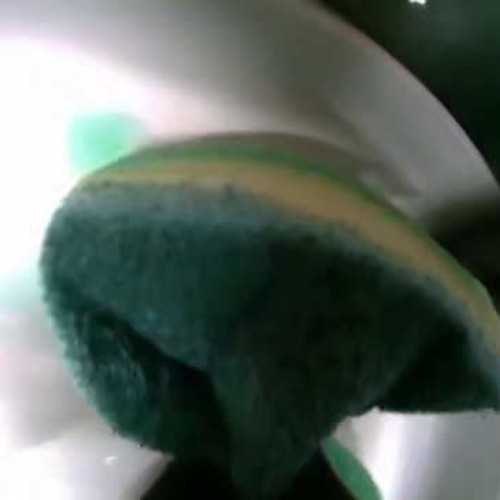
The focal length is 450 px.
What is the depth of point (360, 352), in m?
0.076
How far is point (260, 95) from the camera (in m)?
0.075
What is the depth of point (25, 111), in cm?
7.1
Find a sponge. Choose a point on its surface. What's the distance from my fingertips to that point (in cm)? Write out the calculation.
Where the fingertips would meet: at (247, 411), depth: about 9.5 cm
Sponge: at (265, 311), depth: about 7.5 cm
Ahead = object depth - fingertip depth = 7.5 - 9.5 = -2.0 cm
Right of the fingertips: about 0.3 cm
Down from the fingertips: about -2.4 cm
Straight-line distance = sqrt(ahead^2 + right^2 + down^2) = sqrt((-2.0)^2 + 0.3^2 + (-2.4)^2) = 3.1 cm
